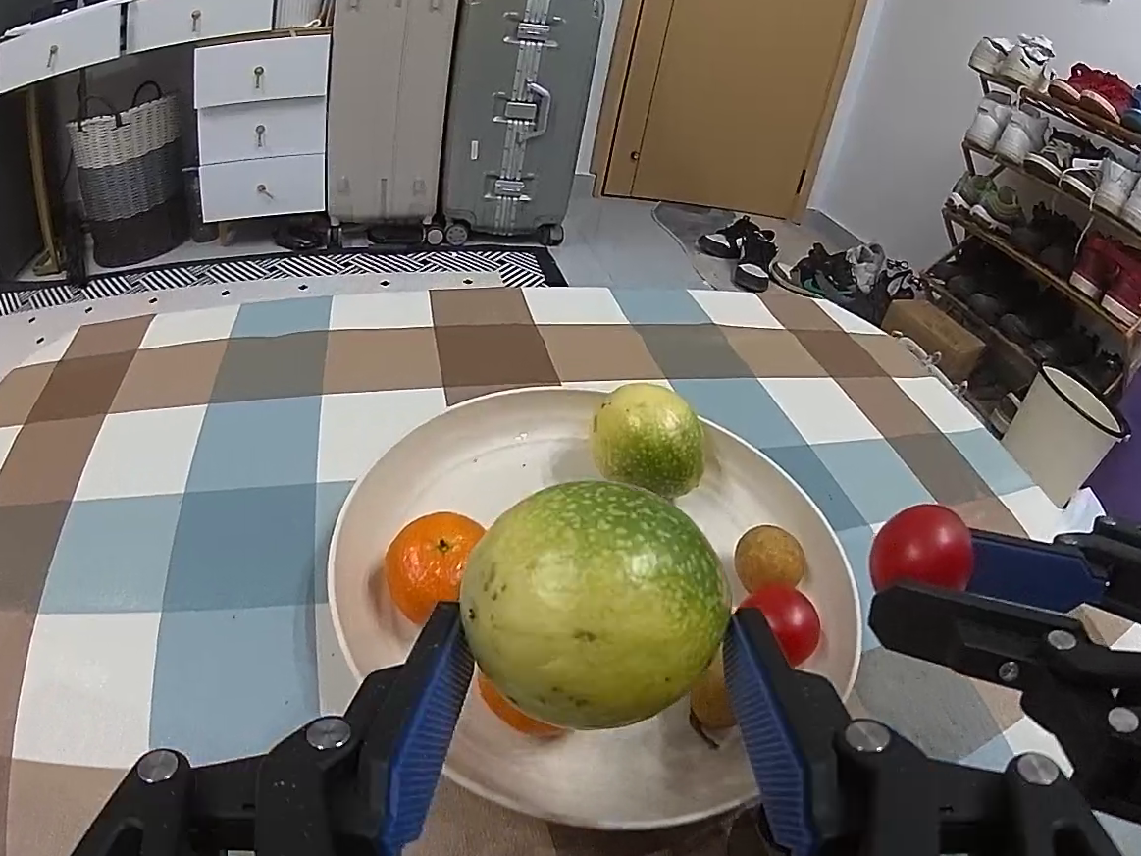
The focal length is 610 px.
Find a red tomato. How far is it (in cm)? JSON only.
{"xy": [791, 617], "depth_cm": 22.6}
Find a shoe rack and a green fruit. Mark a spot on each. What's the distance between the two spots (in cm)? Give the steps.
Shoe rack: pixel (1031, 192), depth: about 135.1 cm
Green fruit: pixel (595, 596), depth: about 10.5 cm
Gap across the image: about 156.6 cm
Depth gap = 135.1 - 10.5 = 124.6 cm
Total distance = sqrt(gap across the image^2 + depth gap^2) = sqrt(156.6^2 + 124.6^2) = 200.1 cm
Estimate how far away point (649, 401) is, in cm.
27.3
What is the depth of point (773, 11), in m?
1.785
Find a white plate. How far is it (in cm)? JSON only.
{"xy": [486, 454], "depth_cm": 29.6}
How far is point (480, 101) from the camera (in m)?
1.374
